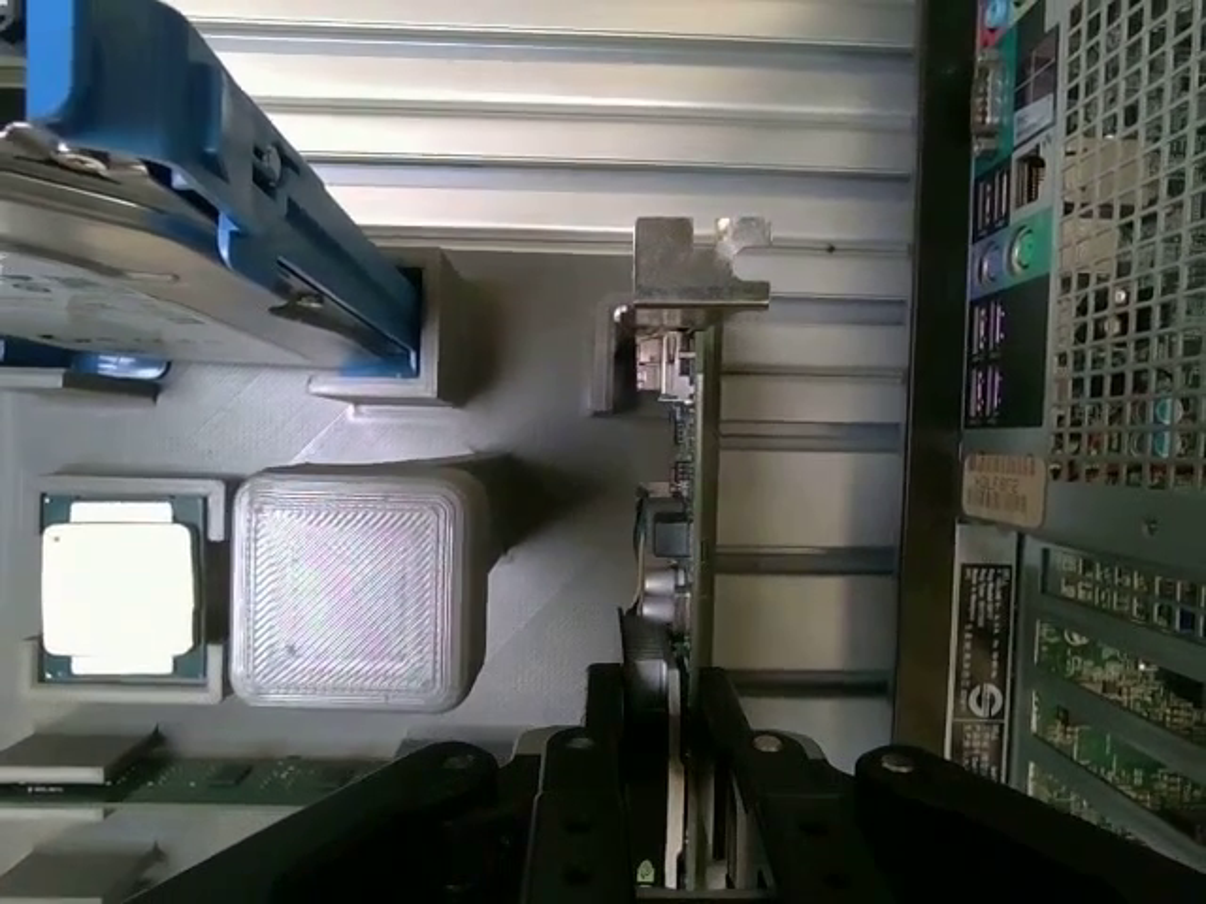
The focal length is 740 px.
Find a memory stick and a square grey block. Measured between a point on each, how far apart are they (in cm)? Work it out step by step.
Memory stick: pixel (189, 776), depth ≈ 21.0 cm
Square grey block: pixel (358, 586), depth ≈ 8.5 cm
Difference across the image ≈ 11.8 cm
Depth difference = 21.0 - 8.5 = 12.5 cm
Straight-line distance = sqrt(difference across the image^2 + depth difference^2) = sqrt(11.8^2 + 12.5^2) = 17.2 cm
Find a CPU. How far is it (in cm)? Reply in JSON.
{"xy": [115, 582], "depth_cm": 20.6}
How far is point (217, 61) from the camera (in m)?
0.080
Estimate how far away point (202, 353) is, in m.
0.196
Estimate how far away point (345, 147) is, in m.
0.229
